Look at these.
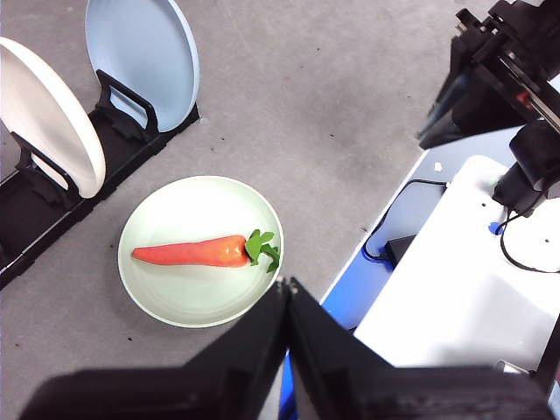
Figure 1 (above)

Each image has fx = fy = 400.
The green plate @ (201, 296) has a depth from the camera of 478 millimeters.
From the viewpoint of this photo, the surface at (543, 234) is 543 millimeters away.
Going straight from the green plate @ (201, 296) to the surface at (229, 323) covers 47 millimeters.
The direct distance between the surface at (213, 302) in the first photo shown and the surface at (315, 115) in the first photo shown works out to 330 millimeters.
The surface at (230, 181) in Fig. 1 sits 517 millimeters from the camera.
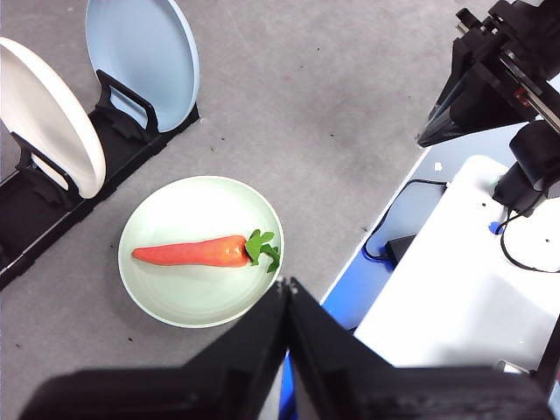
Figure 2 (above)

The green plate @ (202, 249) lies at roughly 472 millimeters from the camera.
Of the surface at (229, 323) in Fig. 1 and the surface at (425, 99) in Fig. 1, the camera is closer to the surface at (229, 323) in Fig. 1.
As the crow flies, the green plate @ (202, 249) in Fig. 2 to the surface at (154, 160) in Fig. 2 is 181 millimeters.
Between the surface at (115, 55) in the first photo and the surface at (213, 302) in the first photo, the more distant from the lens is the surface at (115, 55) in the first photo.
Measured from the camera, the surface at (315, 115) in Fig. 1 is 627 millimeters away.
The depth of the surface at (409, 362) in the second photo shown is 459 millimeters.
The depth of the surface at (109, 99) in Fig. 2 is 569 millimeters.
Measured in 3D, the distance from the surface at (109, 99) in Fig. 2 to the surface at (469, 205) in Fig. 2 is 531 millimeters.
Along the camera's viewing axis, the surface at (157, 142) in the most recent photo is 562 millimeters out.
